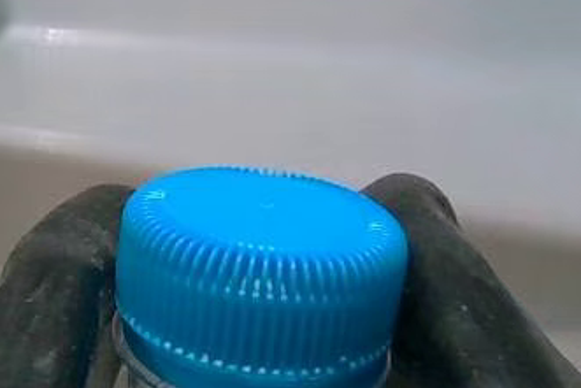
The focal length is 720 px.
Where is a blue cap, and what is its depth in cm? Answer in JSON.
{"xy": [262, 278], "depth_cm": 6.4}
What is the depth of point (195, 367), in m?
0.067
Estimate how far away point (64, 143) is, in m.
0.244
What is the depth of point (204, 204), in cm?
7.5
